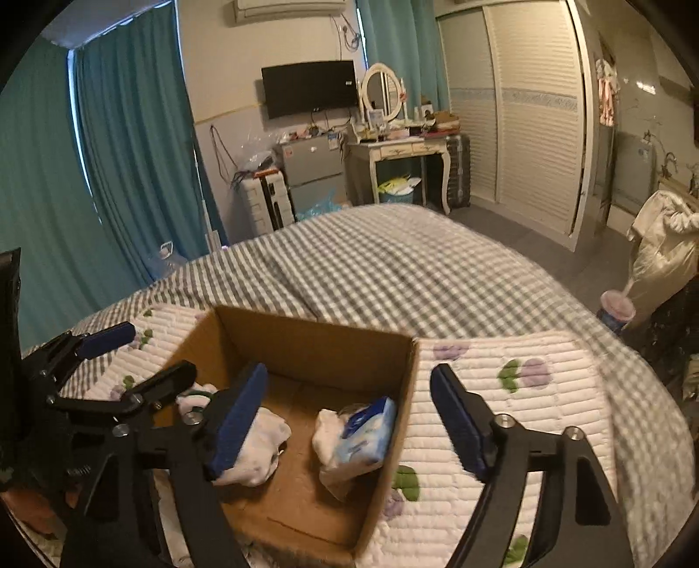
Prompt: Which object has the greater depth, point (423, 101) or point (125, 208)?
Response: point (423, 101)

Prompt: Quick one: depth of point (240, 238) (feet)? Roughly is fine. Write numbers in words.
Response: seven feet

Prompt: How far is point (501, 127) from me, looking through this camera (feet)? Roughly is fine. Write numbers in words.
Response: five feet

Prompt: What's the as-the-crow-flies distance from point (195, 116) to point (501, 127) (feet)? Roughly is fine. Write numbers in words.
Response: eight feet

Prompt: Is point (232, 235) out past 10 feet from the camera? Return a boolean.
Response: false

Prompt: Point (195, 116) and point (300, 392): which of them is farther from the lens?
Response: point (195, 116)

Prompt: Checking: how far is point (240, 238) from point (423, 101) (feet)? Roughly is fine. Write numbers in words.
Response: seven feet

